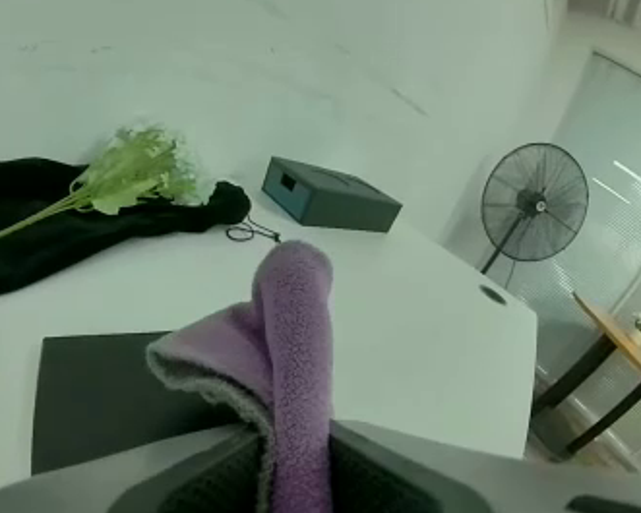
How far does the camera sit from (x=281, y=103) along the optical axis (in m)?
0.533

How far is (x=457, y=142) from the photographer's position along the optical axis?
1.268 metres

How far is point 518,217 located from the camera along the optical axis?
1.818 metres

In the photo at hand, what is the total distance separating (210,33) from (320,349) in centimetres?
48.3

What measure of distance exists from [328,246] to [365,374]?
0.772 ft

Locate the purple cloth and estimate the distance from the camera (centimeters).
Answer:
(293,409), 9.1 centimeters

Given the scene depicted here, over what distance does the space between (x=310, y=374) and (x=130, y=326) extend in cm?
15.3

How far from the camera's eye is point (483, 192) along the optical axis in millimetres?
1904

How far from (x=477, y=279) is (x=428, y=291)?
248 millimetres

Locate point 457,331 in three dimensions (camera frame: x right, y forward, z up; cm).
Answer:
(18.5, 36.7, -9.8)

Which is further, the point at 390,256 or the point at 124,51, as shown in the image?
the point at 390,256

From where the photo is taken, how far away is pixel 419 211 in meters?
1.359

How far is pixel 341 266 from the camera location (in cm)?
39.5

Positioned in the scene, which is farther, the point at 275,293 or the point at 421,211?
the point at 421,211

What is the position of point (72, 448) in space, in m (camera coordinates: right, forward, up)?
(-0.113, 0.089, -0.087)

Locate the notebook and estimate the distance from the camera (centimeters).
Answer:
(111,393), 12.1 centimeters

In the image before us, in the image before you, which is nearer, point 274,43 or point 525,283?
point 274,43

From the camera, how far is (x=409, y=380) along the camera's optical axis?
0.812ft

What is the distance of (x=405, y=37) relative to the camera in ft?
2.176
